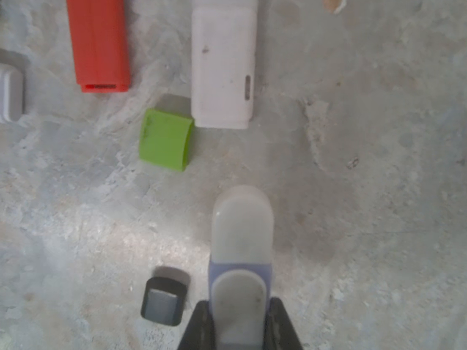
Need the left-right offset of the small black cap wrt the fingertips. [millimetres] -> 30 millimetres to the left
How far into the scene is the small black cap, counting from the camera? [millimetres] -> Around 119 millimetres
